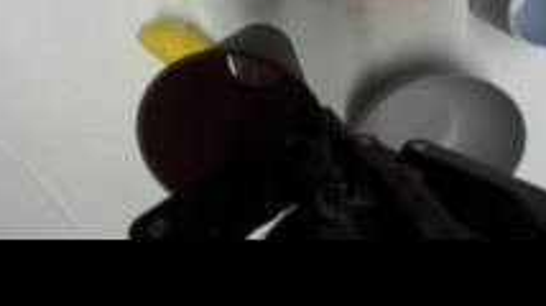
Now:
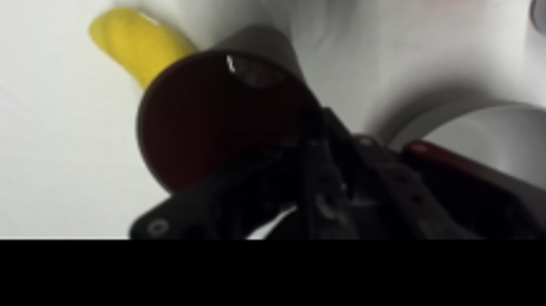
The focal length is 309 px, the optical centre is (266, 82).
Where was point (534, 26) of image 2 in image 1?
[473, 14]
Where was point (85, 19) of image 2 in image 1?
[135, 25]
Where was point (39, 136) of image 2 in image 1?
[104, 113]
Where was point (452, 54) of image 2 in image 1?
[410, 39]
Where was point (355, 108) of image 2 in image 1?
[338, 83]
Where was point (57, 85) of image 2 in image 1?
[116, 75]
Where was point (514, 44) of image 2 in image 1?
[458, 29]
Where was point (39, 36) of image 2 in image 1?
[103, 40]
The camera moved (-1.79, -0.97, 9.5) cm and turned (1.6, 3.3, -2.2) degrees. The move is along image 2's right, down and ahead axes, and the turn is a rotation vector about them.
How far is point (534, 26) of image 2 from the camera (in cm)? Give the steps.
Same point in image 1: (473, 14)
Lens distortion: small
With the camera's turn undone = (473, 14) rotated by (-1.6, -3.3, 2.2) degrees = (449, 33)
Parallax in x = 449 - 534 = -85 px
Pixels from centre = 449 - 266 = 183 px
Depth = (focal length * move right - pixels from centre * move ahead) / parallax = (309 * (-1.79) - 183 * 9.5) / (-85) = (-553.11 - 1738.5) / (-85) = -2291.61 / (-85) = 27.0 cm
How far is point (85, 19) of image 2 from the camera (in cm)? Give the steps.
Same point in image 1: (135, 25)
Lens distortion: small
With the camera's turn undone = (135, 25) rotated by (-1.6, -3.3, 2.2) degrees = (116, 27)
Parallax in x = 116 - 85 = 31 px
Pixels from centre = 116 - 266 = -150 px
Depth = (focal length * move right - pixels from centre * move ahead) / parallax = (309 * (-1.79) - (-150) * 9.5) / 31 = (-553.11 - (-1425)) / 31 = 871.89 / 31 = 28.1 cm
